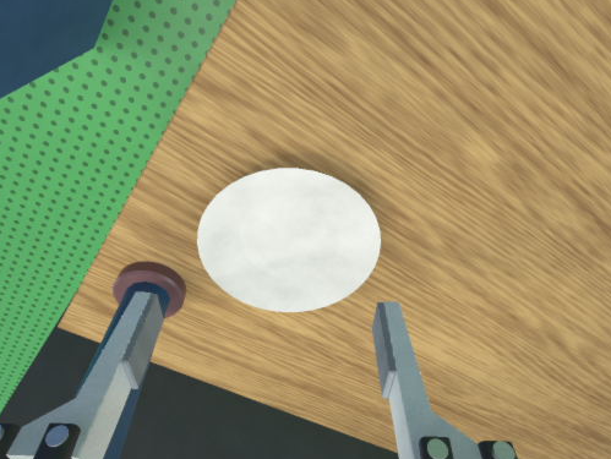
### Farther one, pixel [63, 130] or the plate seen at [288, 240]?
pixel [63, 130]

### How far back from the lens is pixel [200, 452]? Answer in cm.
approx. 76.4 cm

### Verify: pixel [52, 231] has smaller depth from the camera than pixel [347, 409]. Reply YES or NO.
NO

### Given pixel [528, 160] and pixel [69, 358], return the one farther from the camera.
pixel [69, 358]

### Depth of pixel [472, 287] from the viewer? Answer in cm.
approx. 54.5 cm

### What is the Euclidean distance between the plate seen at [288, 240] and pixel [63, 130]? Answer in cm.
approx. 125.9 cm

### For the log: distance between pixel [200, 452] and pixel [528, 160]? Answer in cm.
approx. 74.5 cm

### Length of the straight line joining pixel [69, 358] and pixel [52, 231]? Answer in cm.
approx. 110.0 cm

